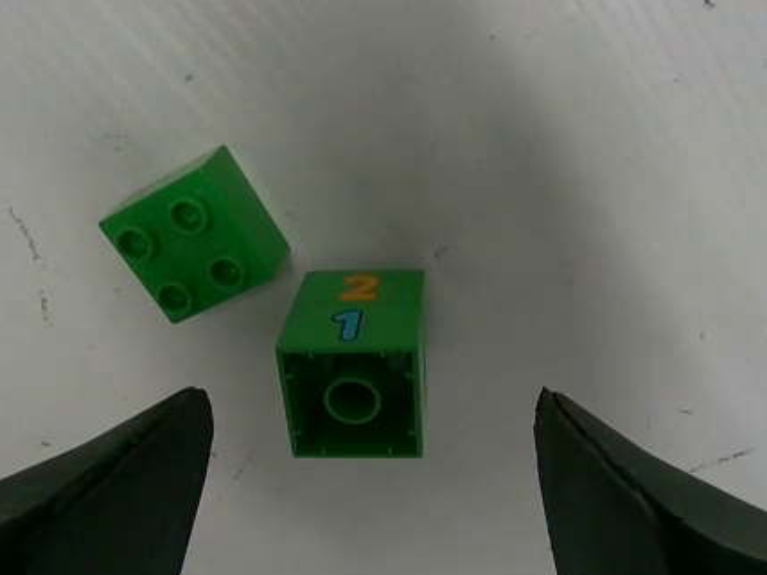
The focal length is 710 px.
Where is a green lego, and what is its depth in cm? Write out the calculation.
Location: (198, 238)
Edge pixels: (138, 277), (260, 201)
Size in the image = √((260 − 138)² + (277 − 201)²) = 144 px
Real size ≈ 3.5 cm
Depth = focal length × real size ÷ size in the image = 710 × 3.5 ÷ 144 = 17.3 cm
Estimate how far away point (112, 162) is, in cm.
17.8
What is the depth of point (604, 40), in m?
0.16
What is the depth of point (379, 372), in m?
0.16
